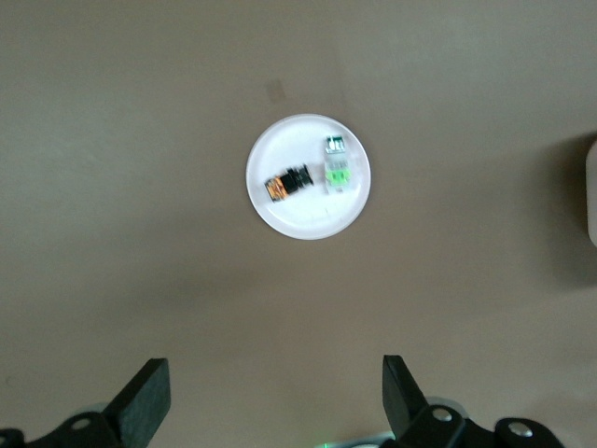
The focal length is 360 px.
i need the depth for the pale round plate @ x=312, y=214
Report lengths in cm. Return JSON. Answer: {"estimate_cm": 57.0}
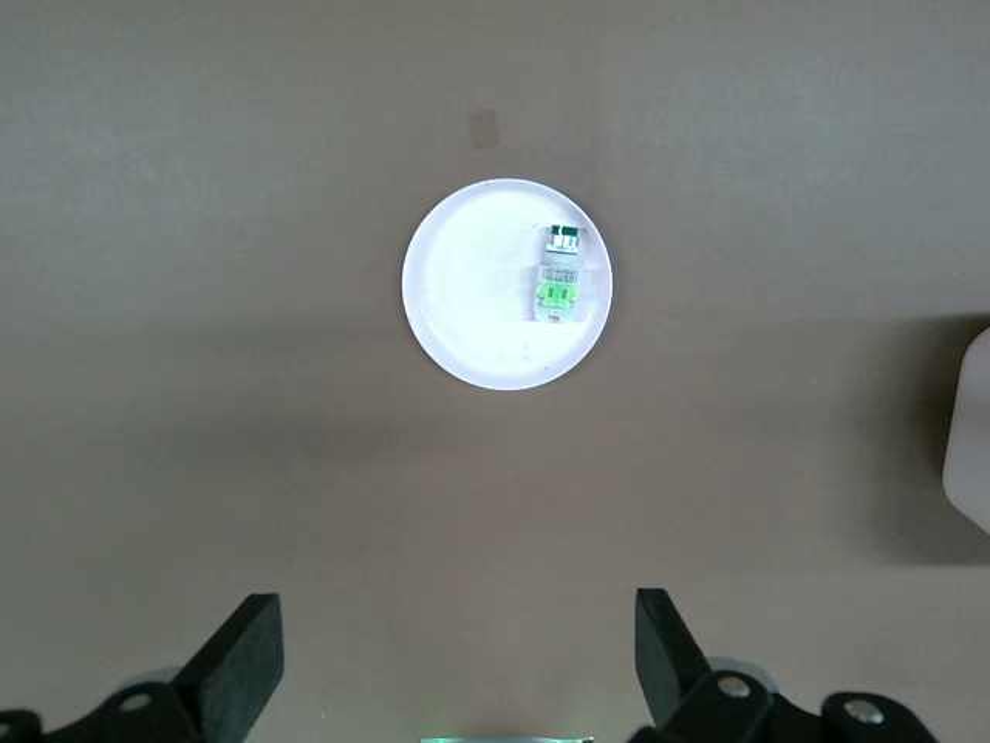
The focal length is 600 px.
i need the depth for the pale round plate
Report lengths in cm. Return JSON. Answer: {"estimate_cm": 53.4}
